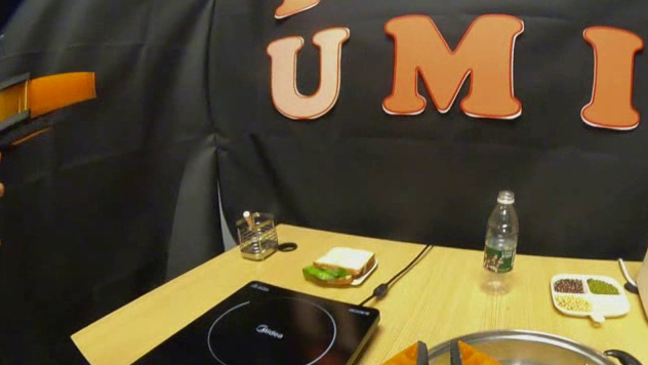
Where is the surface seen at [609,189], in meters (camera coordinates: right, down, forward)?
(0.685, 0.007, 0.577)

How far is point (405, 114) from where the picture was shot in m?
0.824

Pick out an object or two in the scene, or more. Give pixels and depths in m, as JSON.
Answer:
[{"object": "induction cooktop", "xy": [258, 355], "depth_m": 0.383}]

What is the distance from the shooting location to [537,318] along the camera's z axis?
41.9cm

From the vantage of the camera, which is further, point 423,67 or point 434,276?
point 423,67

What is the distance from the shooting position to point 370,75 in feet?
2.801

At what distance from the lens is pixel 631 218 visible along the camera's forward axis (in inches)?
21.63

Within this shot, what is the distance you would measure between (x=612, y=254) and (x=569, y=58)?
23.78 inches

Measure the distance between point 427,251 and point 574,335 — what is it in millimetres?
438

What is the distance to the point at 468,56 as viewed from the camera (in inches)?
27.96

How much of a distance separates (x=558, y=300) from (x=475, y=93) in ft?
1.895

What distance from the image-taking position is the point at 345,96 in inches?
35.56

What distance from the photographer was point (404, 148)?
846 mm

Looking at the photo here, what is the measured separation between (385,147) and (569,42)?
0.584m

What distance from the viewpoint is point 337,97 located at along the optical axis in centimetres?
91.4

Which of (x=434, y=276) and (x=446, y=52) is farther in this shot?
(x=446, y=52)

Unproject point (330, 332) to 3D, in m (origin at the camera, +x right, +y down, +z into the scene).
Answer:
(-0.004, 0.237, 0.423)

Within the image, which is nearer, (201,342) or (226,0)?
(201,342)
